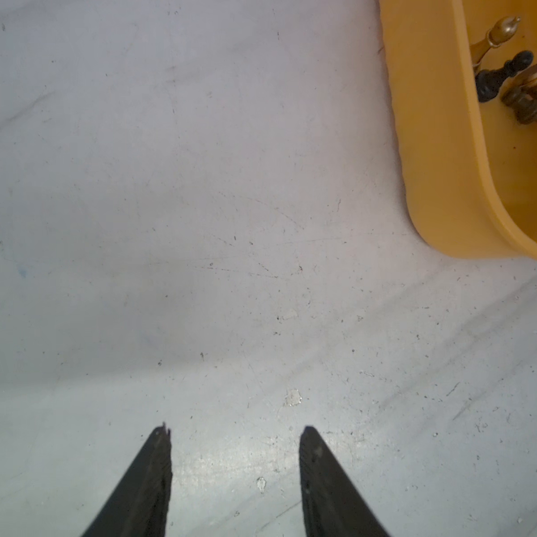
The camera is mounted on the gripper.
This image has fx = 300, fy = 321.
The small black pawn seen at 489,79: still ahead of the fingertips after they advance 300 mm in the direction they face? Return JSON.
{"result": false}
Should the TCP slide left or right to align with the small black pawn seen at 489,79? Return JSON.
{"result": "right"}
End effector frame, image vertical: up or down toward the small black pawn seen at 489,79? Return JSON.
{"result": "up"}
